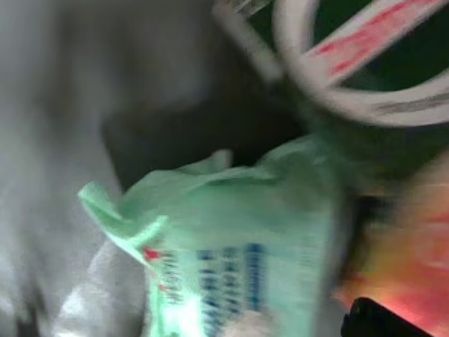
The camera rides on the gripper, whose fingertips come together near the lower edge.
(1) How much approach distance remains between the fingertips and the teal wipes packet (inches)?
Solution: 0.9
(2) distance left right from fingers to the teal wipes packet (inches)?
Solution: 0.7 right
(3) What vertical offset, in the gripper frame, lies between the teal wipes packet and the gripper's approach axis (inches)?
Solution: 0.4 up
